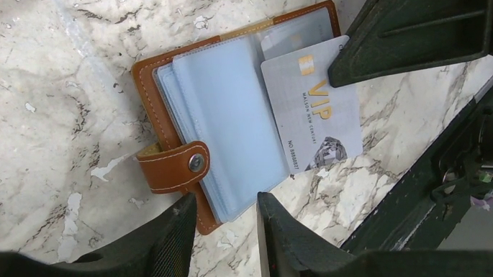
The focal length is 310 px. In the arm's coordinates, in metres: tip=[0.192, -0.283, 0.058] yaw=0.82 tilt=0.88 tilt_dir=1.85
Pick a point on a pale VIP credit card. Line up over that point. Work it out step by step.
Pale VIP credit card: pixel (308, 109)
Spot straight below the gripper: (197, 185)
Gap right in the image ~ 0.074 m
Gap up in the image ~ 0.042 m
Image right, in the arm's axes = (cos(yaw), sin(yaw)) = (cos(0.82), sin(0.82)) = (0.682, 0.731)
Image up, in the arm's axes = (-sin(yaw), cos(yaw)) = (-0.731, 0.682)
Move = gap right * image right + gap up * image up = 0.074 * (0.682, 0.731) + 0.042 * (-0.731, 0.682) = (0.020, 0.083) m
Goal = tip + move = (0.192, -0.283) + (0.020, 0.083) = (0.212, -0.200) m
Distance to move = sqrt(0.020**2 + 0.083**2) = 0.085 m
Lined up before the move (within 0.02 m)? 0.085 >= 0.02, so no
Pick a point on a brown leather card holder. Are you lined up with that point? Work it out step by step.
Brown leather card holder: pixel (168, 121)
Spot straight below the gripper: (197, 185)
Gap right in the image ~ -0.014 m
Gap up in the image ~ 0.036 m
Image right, in the arm's axes = (cos(yaw), sin(yaw)) = (cos(0.82), sin(0.82)) = (0.682, 0.731)
Image up, in the arm's axes = (-sin(yaw), cos(yaw)) = (-0.731, 0.682)
Move = gap right * image right + gap up * image up = -0.014 * (0.682, 0.731) + 0.036 * (-0.731, 0.682) = (-0.036, 0.014) m
Goal = tip + move = (0.192, -0.283) + (-0.036, 0.014) = (0.156, -0.269) m
Distance to move = sqrt((-0.036)**2 + 0.014**2) = 0.039 m
Lined up (within 0.02 m)? 0.039 >= 0.02, so no
